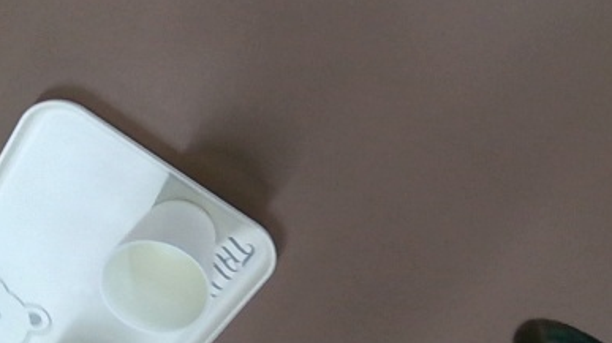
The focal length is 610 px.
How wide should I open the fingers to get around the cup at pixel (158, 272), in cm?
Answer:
6.9 cm
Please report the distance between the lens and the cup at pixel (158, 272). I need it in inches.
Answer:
16.8 in
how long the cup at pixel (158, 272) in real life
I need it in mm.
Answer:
96 mm
